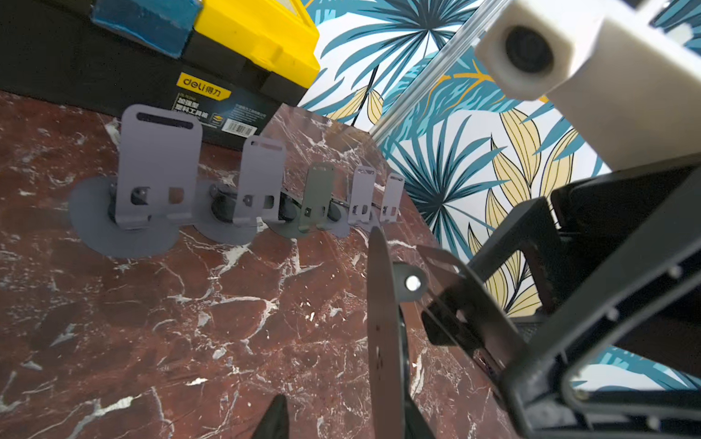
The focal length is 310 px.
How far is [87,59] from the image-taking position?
26.3cm

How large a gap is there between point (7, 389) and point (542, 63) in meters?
0.31

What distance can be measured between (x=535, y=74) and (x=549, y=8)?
2.2 cm

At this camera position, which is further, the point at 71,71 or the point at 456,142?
the point at 456,142

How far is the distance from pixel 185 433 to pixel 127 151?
192 millimetres

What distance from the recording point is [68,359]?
7.62 inches

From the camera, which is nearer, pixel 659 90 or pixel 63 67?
pixel 659 90

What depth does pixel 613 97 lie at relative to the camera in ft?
0.37

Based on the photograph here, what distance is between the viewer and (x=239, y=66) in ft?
1.04

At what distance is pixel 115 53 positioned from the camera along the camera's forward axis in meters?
0.27

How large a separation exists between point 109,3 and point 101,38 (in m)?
0.04

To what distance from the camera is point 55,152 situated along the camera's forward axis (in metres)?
0.26

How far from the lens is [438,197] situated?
830 millimetres

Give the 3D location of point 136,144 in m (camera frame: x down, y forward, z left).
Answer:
(-0.050, 0.216, 0.153)

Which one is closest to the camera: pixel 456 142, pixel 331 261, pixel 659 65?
pixel 659 65

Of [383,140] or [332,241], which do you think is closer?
[332,241]

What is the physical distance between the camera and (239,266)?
328 mm

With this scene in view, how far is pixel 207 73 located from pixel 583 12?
321mm

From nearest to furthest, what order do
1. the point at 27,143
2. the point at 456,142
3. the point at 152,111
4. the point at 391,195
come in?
1. the point at 152,111
2. the point at 27,143
3. the point at 391,195
4. the point at 456,142

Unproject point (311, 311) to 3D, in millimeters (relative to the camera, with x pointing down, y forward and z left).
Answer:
(102, 363, 47)

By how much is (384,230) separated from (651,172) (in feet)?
1.66

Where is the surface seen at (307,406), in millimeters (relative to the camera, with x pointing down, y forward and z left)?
(169, 292, 42)

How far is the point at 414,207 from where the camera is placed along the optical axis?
795 millimetres
